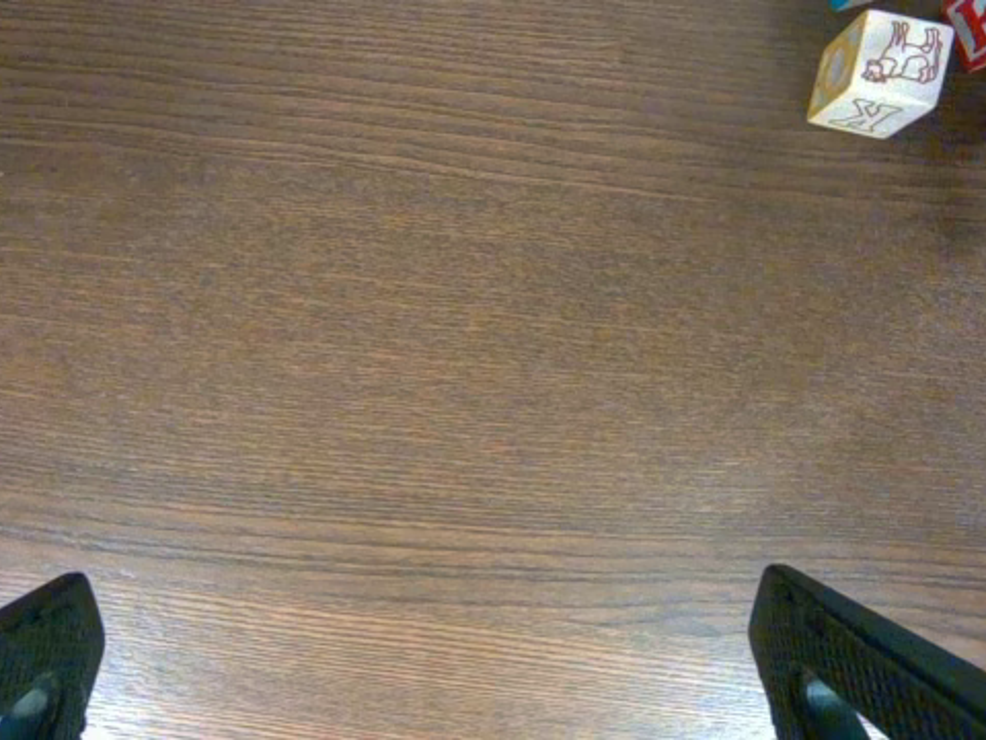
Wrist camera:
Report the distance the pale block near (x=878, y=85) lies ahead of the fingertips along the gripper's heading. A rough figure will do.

18 centimetres

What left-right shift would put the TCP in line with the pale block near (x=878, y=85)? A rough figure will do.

right 16 centimetres

